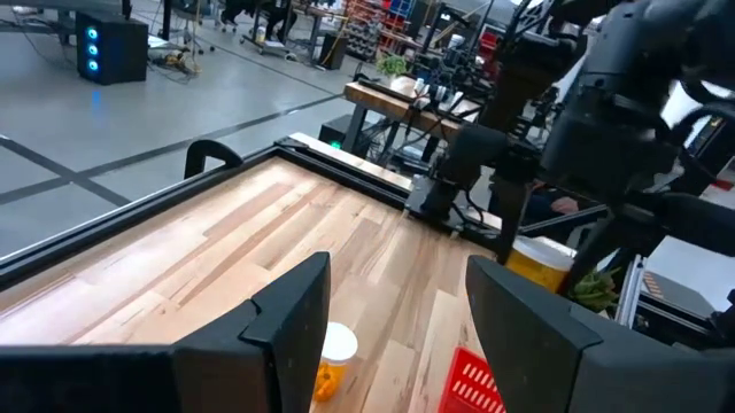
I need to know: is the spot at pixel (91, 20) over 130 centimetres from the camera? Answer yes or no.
Yes.
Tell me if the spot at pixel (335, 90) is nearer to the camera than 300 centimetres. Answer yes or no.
No.
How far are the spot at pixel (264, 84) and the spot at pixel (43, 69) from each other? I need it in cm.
210 centimetres.
